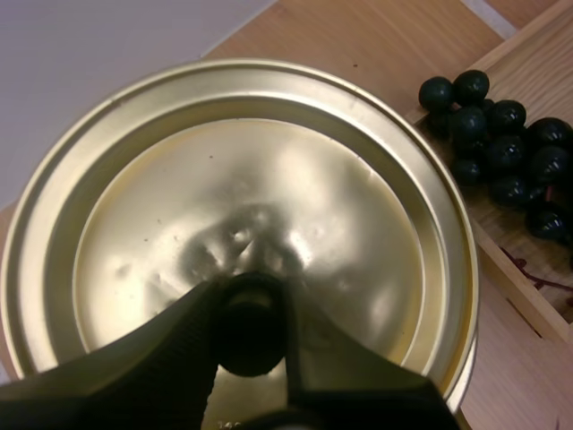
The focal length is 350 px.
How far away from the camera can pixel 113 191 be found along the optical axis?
15.3 centimetres

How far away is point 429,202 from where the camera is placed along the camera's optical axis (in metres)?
0.152

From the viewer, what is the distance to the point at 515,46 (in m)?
0.226

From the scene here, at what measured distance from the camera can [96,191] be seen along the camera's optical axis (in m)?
0.151

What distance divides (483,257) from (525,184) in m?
0.049

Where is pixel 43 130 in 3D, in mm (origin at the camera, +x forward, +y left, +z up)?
(283, 205, 69)

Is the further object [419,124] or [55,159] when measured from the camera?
[419,124]

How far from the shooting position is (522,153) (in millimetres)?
189

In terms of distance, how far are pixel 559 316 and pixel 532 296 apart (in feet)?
0.054

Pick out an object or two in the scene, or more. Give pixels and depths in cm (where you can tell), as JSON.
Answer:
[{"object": "grapes", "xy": [501, 144], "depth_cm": 19.2}, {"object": "lid", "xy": [269, 179]}]

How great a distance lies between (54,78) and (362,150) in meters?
0.286

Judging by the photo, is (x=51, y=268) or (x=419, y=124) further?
(x=419, y=124)

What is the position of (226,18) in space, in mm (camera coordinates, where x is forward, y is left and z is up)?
(280, 54, 159)

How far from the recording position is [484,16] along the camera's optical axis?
258 millimetres

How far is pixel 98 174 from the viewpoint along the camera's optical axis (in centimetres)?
15.0

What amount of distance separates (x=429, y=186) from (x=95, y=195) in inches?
5.77

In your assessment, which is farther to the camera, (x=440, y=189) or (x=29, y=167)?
(x=29, y=167)

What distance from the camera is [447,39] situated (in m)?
0.258
